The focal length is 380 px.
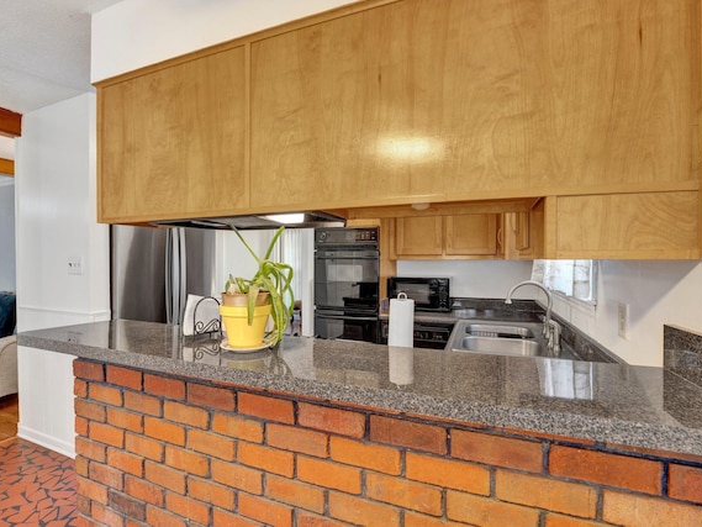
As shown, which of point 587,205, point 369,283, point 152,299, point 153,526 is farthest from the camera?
point 369,283

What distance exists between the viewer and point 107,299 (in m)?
2.79

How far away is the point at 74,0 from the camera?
1.62 meters

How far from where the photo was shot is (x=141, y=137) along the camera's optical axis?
1.48 metres

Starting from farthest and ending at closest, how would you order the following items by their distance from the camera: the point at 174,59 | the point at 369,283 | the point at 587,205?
the point at 369,283 > the point at 174,59 > the point at 587,205

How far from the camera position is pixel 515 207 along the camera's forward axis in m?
1.13

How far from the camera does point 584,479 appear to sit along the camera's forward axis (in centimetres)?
71

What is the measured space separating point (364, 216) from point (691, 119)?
905 millimetres

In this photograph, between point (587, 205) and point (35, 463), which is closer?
point (587, 205)

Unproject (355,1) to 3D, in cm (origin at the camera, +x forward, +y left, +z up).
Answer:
(110, -2, 77)

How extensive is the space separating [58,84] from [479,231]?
10.9 ft

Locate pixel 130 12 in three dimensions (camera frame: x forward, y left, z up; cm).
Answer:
(157, 92, 104)

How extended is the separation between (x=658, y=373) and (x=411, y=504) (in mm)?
635

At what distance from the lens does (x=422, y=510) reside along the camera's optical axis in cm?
82

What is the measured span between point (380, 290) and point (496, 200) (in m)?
2.66

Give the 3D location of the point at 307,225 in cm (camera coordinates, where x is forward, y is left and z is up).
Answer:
(157, 18, 16)

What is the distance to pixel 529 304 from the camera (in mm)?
3586

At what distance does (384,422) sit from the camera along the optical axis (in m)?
0.86

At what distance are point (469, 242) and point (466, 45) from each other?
2555 mm

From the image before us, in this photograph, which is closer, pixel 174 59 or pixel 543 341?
pixel 174 59

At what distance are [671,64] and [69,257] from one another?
11.2 feet

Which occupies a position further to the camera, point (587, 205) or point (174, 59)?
point (174, 59)

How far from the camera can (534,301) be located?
3565mm
